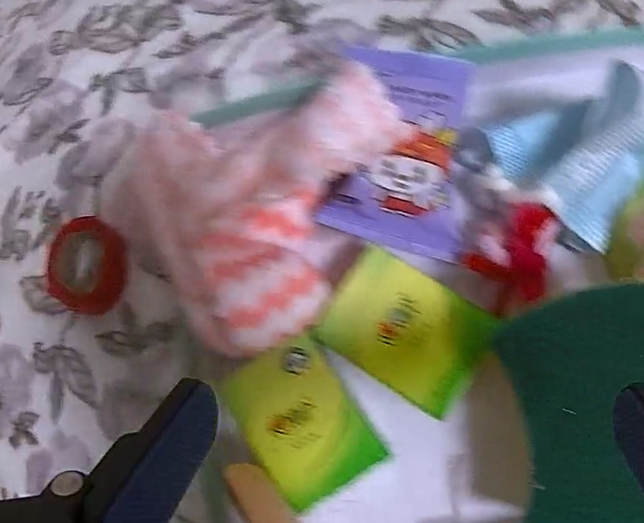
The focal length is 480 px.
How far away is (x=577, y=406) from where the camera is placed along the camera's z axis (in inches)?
5.28

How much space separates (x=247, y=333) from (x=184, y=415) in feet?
0.242

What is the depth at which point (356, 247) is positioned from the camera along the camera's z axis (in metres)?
0.211

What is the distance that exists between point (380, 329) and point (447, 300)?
0.095 ft

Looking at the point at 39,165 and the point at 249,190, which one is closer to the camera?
the point at 249,190

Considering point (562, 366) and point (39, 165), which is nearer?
point (562, 366)

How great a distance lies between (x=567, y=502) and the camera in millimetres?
134

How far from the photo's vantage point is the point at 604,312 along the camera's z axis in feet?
0.429

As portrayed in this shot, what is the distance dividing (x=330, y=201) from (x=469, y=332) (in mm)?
80

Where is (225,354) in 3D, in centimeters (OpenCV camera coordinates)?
(-4.4, 4.1, 20.9)

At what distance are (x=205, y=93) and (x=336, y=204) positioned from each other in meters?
0.137

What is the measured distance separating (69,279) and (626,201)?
0.985 ft

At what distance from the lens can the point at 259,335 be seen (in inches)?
6.79

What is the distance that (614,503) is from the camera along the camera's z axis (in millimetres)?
124

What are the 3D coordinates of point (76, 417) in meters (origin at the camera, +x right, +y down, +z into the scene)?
(-0.142, 0.086, 0.234)

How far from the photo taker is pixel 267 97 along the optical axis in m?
0.232

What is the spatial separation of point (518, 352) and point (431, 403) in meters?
0.042

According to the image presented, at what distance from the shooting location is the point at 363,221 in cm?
20.1

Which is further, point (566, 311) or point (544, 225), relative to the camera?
point (544, 225)

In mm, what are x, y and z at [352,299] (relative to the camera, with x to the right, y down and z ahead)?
(12, 15, 191)

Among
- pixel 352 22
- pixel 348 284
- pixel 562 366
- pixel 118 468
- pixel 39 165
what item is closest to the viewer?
pixel 118 468

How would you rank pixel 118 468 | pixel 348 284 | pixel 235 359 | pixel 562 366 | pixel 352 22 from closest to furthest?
pixel 118 468
pixel 562 366
pixel 348 284
pixel 235 359
pixel 352 22

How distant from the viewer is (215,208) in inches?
7.08
